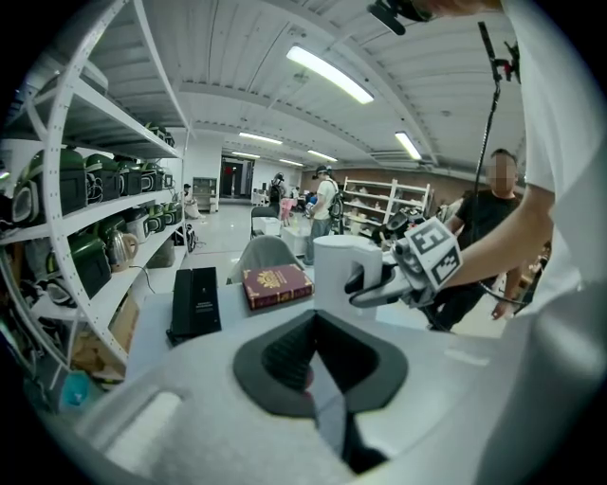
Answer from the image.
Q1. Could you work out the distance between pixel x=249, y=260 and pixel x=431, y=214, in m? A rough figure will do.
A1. approx. 4.56 m

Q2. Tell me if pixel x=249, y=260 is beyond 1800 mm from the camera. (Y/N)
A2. N

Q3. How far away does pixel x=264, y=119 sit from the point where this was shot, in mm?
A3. approx. 2836 mm

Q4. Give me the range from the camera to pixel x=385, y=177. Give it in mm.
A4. approx. 4278 mm

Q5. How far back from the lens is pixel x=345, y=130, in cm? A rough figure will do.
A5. approx. 299 cm

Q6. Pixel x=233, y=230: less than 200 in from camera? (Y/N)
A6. Y

